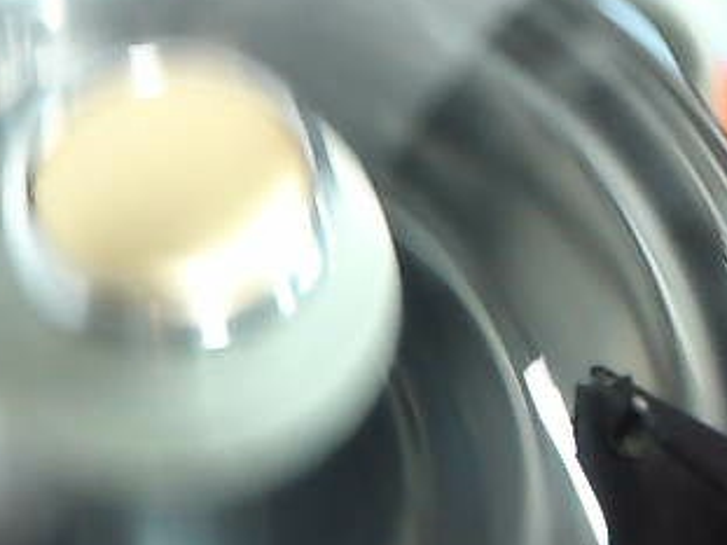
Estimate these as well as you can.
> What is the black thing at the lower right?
Probably part of the gripper
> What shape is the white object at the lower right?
A long, thin strip
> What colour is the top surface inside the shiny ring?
It is tan, with a bright white glare.
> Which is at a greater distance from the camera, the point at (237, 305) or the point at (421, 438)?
The point at (421, 438).
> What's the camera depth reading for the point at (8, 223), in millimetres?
~144 mm.
